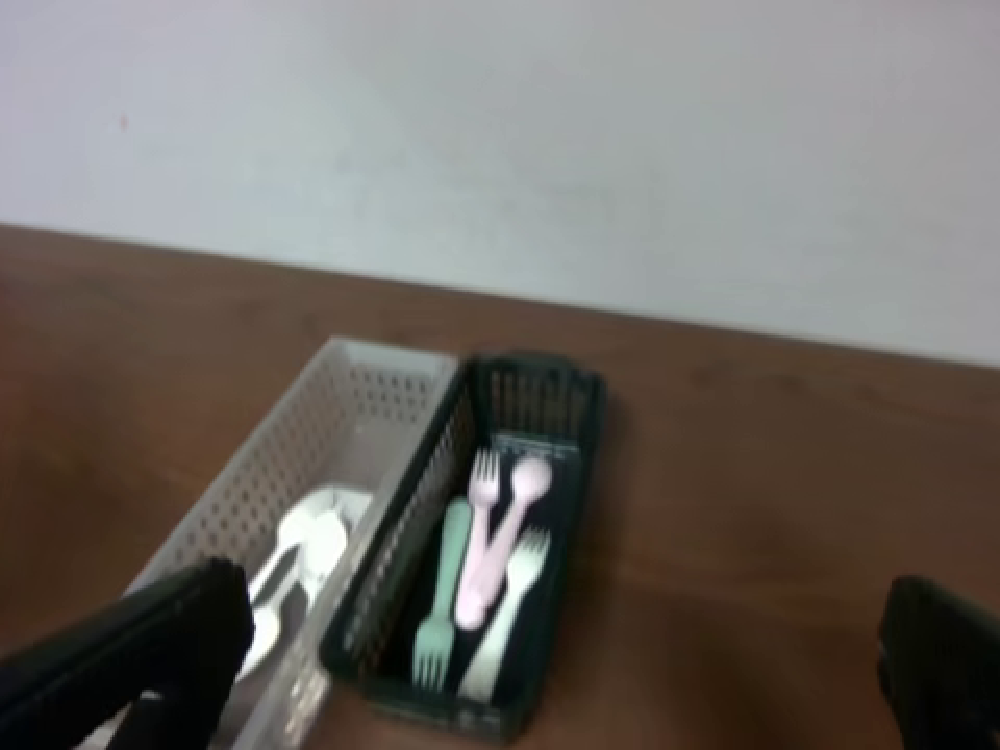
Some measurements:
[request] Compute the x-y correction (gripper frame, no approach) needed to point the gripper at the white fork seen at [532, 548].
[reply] 0.024 meters left, 0.272 meters down
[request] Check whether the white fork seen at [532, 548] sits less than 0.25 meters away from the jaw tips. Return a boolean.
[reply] False
